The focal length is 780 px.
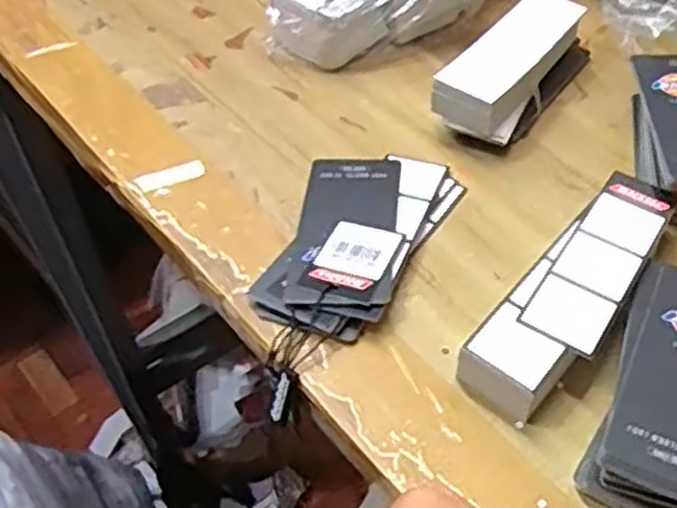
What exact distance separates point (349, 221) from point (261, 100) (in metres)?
0.124

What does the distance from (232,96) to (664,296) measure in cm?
28.2

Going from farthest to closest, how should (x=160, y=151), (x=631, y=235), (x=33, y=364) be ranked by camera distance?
(x=33, y=364)
(x=160, y=151)
(x=631, y=235)

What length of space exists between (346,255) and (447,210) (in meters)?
0.068

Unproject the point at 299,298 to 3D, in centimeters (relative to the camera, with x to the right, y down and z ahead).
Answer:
(-1.7, 2.1, 37.4)

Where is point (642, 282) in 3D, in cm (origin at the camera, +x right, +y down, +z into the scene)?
(14.3, 1.4, 35.2)

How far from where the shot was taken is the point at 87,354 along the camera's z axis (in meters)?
1.428

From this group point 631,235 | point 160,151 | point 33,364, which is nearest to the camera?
point 631,235

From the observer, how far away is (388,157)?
445 millimetres

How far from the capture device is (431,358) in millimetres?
362

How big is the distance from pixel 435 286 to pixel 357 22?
0.188m

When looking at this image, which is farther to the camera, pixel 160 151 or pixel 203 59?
pixel 203 59

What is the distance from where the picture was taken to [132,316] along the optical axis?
1.450 meters

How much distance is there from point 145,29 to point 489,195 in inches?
10.05

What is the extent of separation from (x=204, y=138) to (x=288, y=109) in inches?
2.07

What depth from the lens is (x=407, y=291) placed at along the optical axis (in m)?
0.387

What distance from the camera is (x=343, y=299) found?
1.211 feet

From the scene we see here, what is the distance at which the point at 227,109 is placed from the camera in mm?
482

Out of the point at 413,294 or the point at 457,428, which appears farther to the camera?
the point at 413,294

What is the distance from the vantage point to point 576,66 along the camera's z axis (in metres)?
0.498

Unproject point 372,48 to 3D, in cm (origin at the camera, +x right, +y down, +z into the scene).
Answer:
(2.3, -13.1, 50.2)

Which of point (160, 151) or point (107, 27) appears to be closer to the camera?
point (160, 151)

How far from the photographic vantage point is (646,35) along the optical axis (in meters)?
0.461
